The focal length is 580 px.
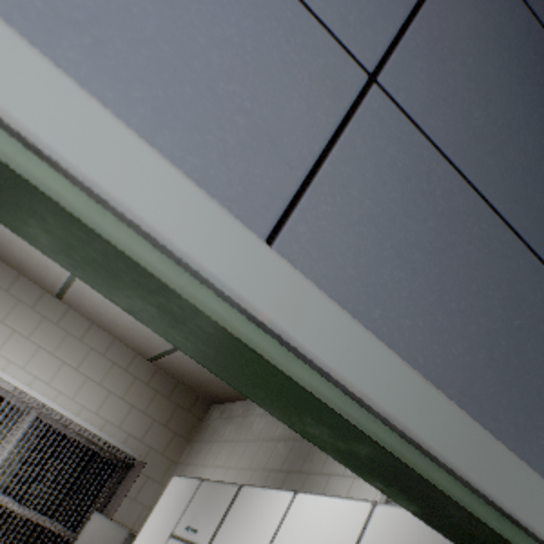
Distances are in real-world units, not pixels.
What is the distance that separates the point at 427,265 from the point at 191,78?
48 centimetres

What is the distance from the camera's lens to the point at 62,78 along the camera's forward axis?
758 mm

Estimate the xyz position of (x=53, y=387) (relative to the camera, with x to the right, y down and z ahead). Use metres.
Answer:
(-1.98, 1.08, 5.34)

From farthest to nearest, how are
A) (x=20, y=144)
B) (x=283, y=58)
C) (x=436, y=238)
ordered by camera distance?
(x=436, y=238) > (x=283, y=58) > (x=20, y=144)

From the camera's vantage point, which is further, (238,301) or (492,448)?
(492,448)

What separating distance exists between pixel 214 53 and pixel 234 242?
0.29m

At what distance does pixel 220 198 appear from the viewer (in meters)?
0.85

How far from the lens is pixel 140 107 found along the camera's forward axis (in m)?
0.83

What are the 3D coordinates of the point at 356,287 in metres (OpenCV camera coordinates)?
(0.14, 0.03, 0.92)

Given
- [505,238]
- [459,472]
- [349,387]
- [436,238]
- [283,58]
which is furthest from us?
[505,238]

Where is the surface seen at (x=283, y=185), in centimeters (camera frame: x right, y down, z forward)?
(2, -12, 91)

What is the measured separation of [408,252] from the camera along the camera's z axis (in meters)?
0.99

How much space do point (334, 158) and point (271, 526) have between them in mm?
2090

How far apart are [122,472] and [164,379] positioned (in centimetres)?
98

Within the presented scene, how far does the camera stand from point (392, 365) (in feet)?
2.89

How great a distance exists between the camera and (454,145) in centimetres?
111

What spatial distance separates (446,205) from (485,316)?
21 cm

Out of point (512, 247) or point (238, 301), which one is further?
point (512, 247)

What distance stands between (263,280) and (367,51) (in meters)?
0.49

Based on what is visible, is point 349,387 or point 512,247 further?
point 512,247

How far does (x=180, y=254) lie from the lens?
77cm

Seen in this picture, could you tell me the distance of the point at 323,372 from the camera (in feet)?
2.72

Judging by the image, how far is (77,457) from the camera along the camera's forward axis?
5412mm
